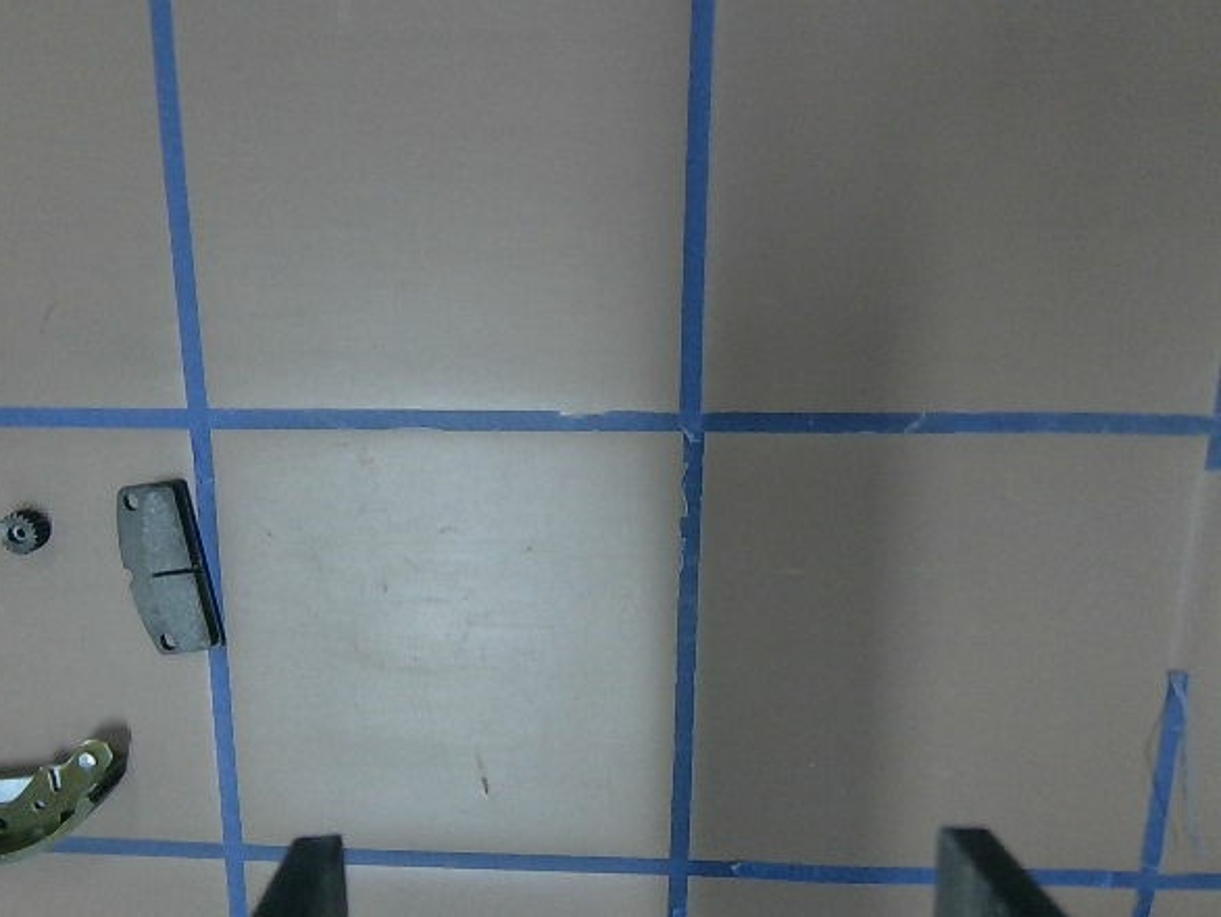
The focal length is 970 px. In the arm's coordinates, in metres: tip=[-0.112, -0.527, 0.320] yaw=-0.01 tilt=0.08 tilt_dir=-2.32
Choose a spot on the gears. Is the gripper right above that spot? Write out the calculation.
Gears: at (26, 534)
Spot straight below the gripper: (625, 508)
Error right in the picture ≈ -0.302 m
Error up in the picture ≈ -0.009 m
Picture right, in the arm's axes = (cos(yaw), sin(yaw)) = (cos(-0.01), sin(-0.01)) = (1.000, -0.010)
Picture up, in the arm's axes = (-sin(yaw), cos(yaw)) = (0.010, 1.000)
Move = error right · picture right + error up · picture up = -0.302 · (1.000, -0.010) + (-0.009) · (0.010, 1.000) = (-0.302, -0.006) m
New position = tip + move = (-0.112, -0.527) + (-0.302, -0.006) = (-0.414, -0.533) m
Distance to move = √((-0.302)² + (-0.006)²) = 0.302 m
Lined up (within 0.02 m)? 0.302 ≥ 0.02, so no
